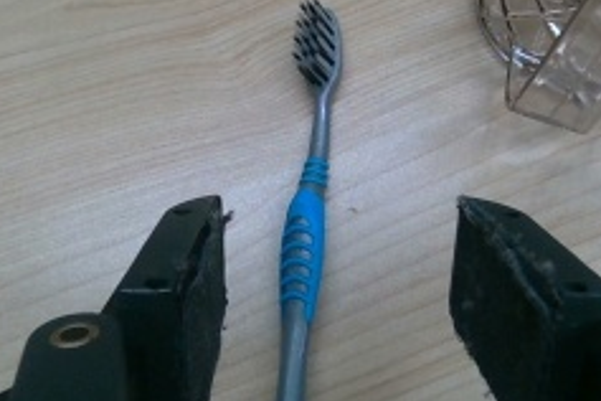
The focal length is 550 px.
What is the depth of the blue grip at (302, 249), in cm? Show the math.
Actual span ≈ 3.3 cm
Edge pixels: (298, 299), (307, 188)
Span in the image = sqrt((307 - 298)^2 + (299 - 188)^2) = 111 px
Distance from the camera = focal length * actual span / span in the image = 550 * 3.3 / 111 = 16.4 cm
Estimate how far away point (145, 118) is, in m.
0.188
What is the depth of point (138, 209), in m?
0.177
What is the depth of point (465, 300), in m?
0.096
